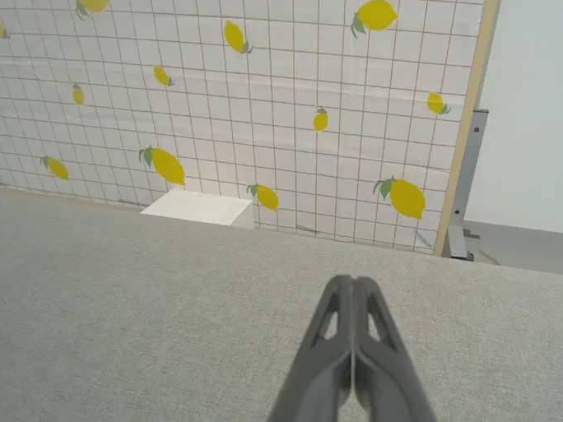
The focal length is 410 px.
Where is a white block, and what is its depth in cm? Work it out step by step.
Location: (185, 204)
Edge pixels: (156, 200), (253, 214)
Apparent span = √((253 - 156)² + (214 - 200)²) = 98 px
Actual span ≈ 24.1 cm
Depth = focal length · actual span / apparent span = 410 · 24.1 / 98 = 100.8 cm
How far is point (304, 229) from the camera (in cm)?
100.4
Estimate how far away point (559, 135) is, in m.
0.940
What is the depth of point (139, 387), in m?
0.260
